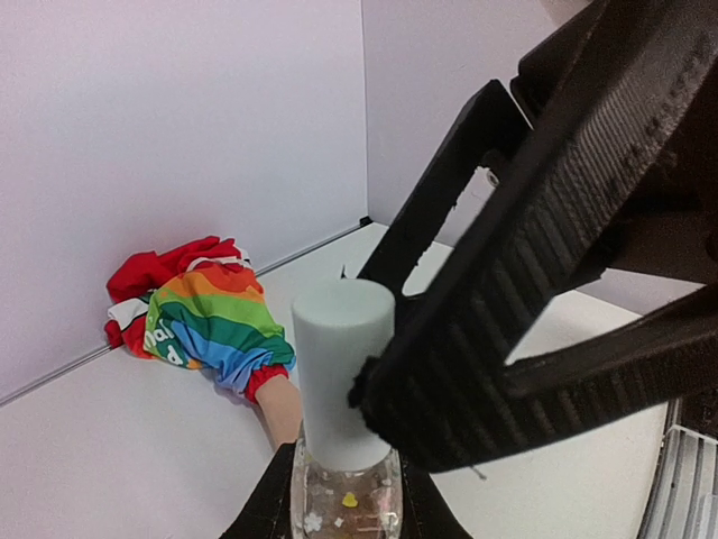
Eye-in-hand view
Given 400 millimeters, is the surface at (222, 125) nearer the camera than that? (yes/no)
no
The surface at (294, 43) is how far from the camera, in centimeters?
65.8 centimeters
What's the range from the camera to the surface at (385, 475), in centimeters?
7.1 centimeters
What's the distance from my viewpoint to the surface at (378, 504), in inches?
2.5 inches
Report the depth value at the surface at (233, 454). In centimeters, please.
37.2 centimeters
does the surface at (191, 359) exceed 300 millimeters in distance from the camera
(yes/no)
yes
